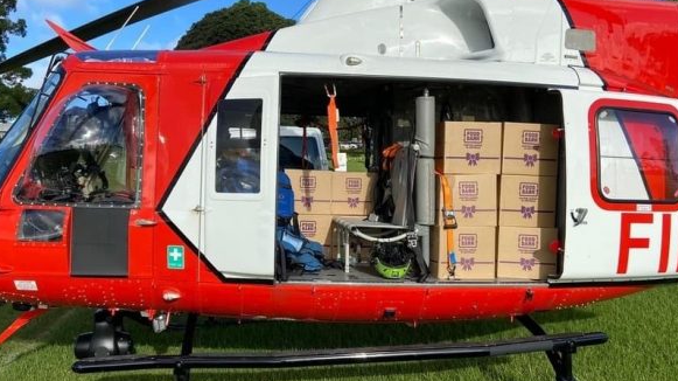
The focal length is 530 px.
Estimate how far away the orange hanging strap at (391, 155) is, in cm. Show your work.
Opposite edges: (399, 142), (382, 168)
Actual size ~ 24.5 cm
Apparent size = sqrt((399 - 382)**2 + (168 - 142)**2) = 31 px
Depth = focal length * actual size / apparent size = 530 * 24.5 / 31 = 418.9 cm
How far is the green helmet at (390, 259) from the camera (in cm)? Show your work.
Opposite edges: (372, 261), (412, 261)
Actual size ~ 27.6 cm
Apparent size = 412 - 372 = 40 px
Depth = focal length * actual size / apparent size = 530 * 27.6 / 40 = 365.7 cm
